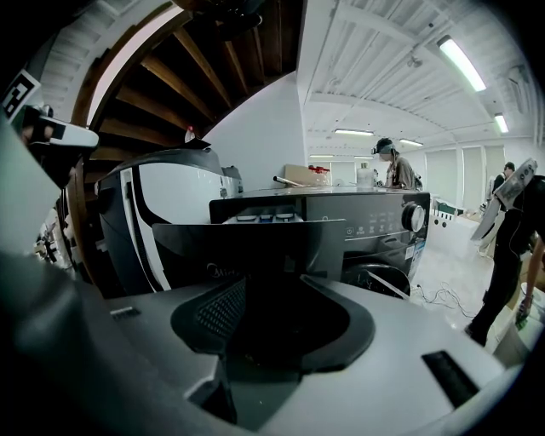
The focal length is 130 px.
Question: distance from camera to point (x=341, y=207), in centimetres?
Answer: About 22.1 cm.

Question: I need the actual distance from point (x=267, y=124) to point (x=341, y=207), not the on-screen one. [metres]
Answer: About 1.676 m.

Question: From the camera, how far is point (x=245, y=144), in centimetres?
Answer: About 150.4 cm.

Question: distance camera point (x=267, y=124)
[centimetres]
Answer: About 144.6 cm.

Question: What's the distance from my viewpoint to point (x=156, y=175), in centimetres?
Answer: About 35.5 cm.

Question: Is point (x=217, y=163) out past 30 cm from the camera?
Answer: Yes.

